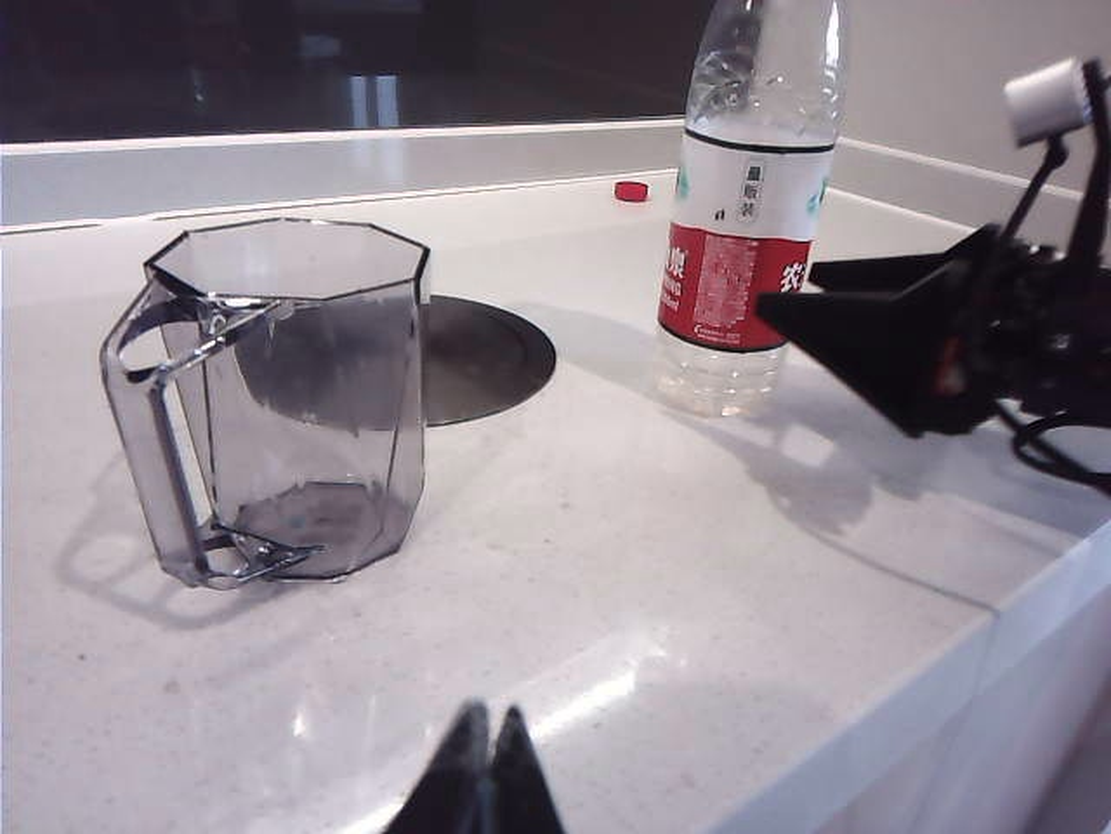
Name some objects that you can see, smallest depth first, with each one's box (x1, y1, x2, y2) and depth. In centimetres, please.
- clear plastic mug: [101, 219, 429, 589]; 21.5 cm
- clear plastic water bottle: [656, 0, 845, 415]; 32.2 cm
- black round disc: [425, 295, 556, 426]; 42.7 cm
- red bottle cap: [615, 181, 649, 202]; 77.7 cm

